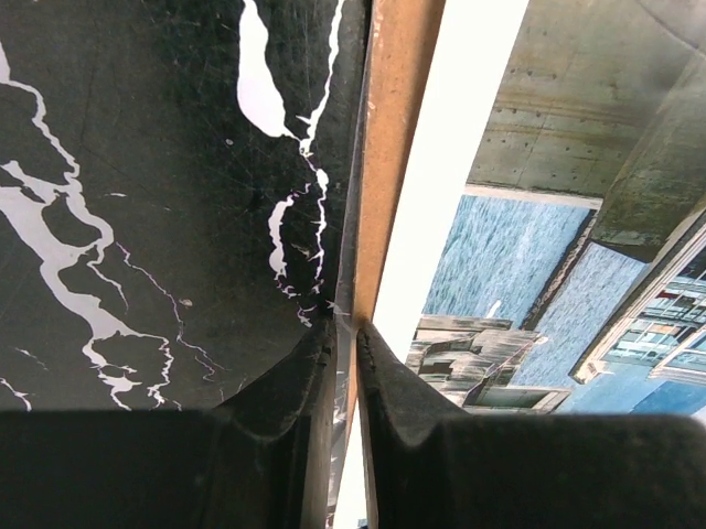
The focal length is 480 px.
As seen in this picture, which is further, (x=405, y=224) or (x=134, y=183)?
(x=405, y=224)

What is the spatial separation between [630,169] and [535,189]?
0.082 feet

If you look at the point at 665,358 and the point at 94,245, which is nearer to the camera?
the point at 94,245

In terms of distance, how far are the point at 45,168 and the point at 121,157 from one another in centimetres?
1.5

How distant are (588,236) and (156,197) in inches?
4.55

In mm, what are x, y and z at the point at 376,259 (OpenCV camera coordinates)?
(7, -1, 132)

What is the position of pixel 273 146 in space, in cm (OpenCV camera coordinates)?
(-1.7, -2.5, 10.2)

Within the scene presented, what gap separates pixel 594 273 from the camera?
0.486 feet

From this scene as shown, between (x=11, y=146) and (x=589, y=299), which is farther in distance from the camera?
(x=589, y=299)

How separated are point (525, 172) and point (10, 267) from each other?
0.413 ft

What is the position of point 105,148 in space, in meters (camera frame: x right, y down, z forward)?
(-0.050, -0.023, 0.095)

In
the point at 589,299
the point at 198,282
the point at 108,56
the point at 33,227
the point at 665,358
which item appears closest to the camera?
the point at 108,56

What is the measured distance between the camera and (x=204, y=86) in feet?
0.296

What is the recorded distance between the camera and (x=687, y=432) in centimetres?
3.3

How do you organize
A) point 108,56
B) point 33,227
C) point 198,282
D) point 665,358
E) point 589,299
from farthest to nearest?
point 665,358
point 589,299
point 198,282
point 33,227
point 108,56

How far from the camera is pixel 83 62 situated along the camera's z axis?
0.083 meters

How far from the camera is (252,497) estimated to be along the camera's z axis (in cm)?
4.8

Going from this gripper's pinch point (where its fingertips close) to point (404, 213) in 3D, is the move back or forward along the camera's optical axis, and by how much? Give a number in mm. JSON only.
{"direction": "back", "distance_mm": 28}

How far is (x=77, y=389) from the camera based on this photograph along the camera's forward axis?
14.9 centimetres

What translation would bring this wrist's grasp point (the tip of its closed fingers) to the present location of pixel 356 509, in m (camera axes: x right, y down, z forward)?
(0.005, 0.106, 0.093)

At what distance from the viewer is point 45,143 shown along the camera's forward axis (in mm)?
92

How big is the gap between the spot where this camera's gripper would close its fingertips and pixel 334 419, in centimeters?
5.7

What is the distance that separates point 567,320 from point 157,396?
14.2 centimetres

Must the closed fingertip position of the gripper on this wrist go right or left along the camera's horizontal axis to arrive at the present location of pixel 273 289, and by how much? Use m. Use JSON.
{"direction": "left", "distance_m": 0.020}

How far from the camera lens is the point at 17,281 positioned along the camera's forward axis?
0.114 m

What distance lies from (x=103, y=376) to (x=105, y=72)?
98 mm

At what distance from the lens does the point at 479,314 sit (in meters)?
0.156
